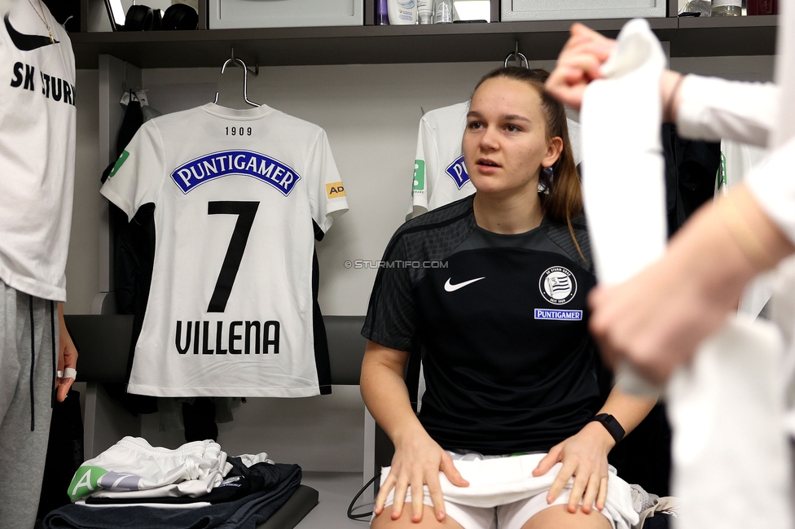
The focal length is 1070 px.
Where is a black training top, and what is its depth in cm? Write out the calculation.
Position in the image: (491, 328)
Edge pixels: (425, 213), (557, 443)
Apparent span = √((557 − 425)² + (443 − 213)²) = 265 px
Physical span ≈ 47.2 cm
Distance from the camera = focal length × physical span ÷ apparent span = 1070 × 47.2 ÷ 265 = 190.6 cm
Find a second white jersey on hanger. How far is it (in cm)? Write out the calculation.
Position in the image: (230, 251)
Edge pixels: (228, 109), (230, 395)
Apparent span = √((230 − 228)² + (395 − 109)²) = 286 px
Physical span ≈ 69.0 cm
Distance from the camera = focal length × physical span ÷ apparent span = 1070 × 69.0 ÷ 286 = 258.1 cm
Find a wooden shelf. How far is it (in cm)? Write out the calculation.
Position in the image: (413, 45)
Edge pixels: (76, 50), (775, 35)
Apparent span = √((775 − 76)² + (50 − 35)²) = 699 px
Physical span ≈ 169.3 cm
Distance from the camera = focal length × physical span ÷ apparent span = 1070 × 169.3 ÷ 699 = 259.2 cm
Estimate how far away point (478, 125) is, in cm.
196.4
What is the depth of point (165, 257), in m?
2.59
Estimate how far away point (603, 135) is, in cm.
130.2
